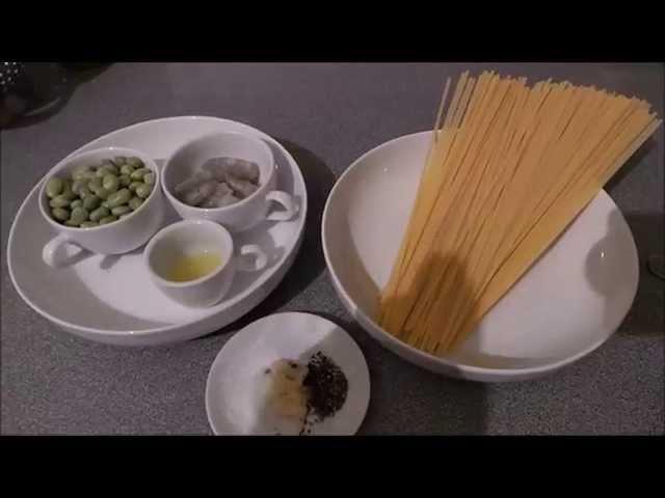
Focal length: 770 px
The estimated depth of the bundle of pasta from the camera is five hundred ninety-six millimetres.
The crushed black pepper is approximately thirty millimetres in width.
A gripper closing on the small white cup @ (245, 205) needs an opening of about seventy-five millimetres.
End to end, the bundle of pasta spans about two hundred forty-five millimetres.
